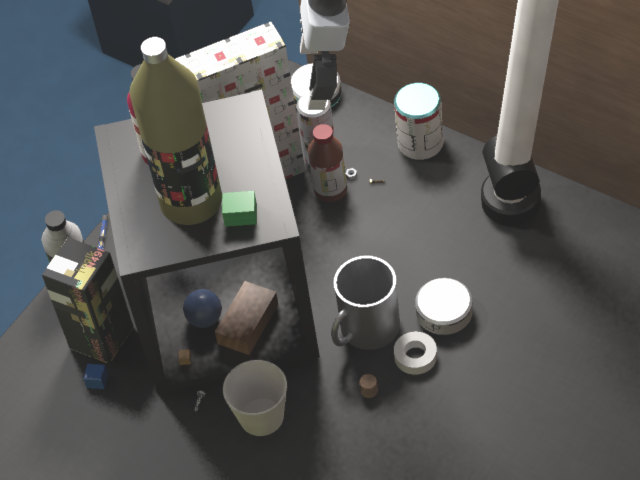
Prompt: So is the block at (239, 208) further from the camera than 5.4 m, would you say?
Response: No.

Prompt: In this picture, how far from the camera is the cup at (256, 396), in meters?
Response: Approximately 2.58 m.

Prompt: Work out how far the cube at (95, 376) is from the camera's viewpoint. (in meters)
Response: Approximately 2.60 m.

